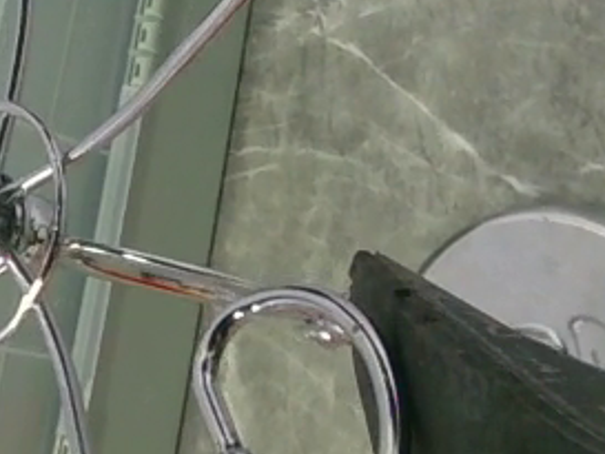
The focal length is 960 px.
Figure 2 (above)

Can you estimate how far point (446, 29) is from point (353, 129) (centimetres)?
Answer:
7 cm
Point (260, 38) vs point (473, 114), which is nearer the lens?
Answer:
Point (473, 114)
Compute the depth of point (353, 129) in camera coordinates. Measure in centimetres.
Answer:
55 cm
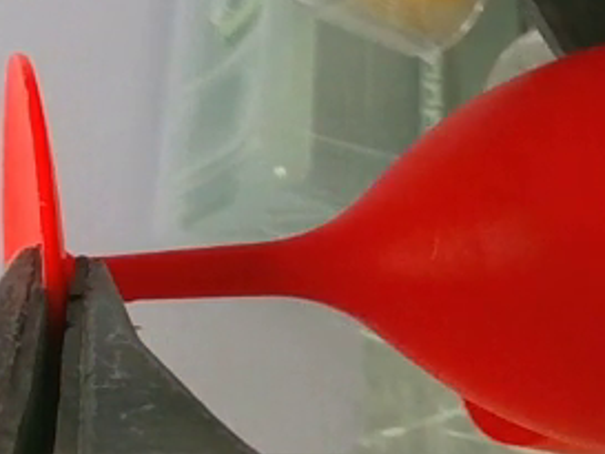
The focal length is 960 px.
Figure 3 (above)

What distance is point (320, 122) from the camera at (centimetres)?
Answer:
63 cm
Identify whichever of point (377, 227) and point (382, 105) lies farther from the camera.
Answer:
Point (382, 105)
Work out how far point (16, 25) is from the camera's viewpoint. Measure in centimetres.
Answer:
74 cm
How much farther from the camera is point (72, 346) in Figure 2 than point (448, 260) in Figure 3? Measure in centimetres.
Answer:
31 cm
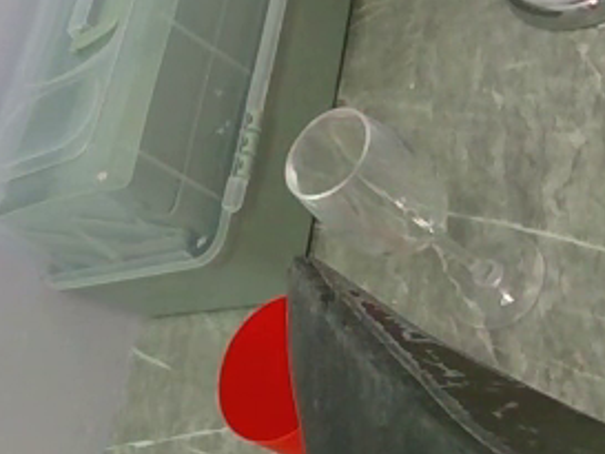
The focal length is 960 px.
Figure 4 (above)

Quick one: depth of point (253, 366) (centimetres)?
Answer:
55 cm
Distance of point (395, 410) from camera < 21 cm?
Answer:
Yes
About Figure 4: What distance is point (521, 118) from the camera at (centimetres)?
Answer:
71 cm
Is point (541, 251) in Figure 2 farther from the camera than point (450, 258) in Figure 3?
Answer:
Yes
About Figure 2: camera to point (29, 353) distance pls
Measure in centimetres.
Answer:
47 cm
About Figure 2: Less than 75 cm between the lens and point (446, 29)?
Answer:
Yes
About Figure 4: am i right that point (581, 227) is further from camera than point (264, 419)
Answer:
Yes
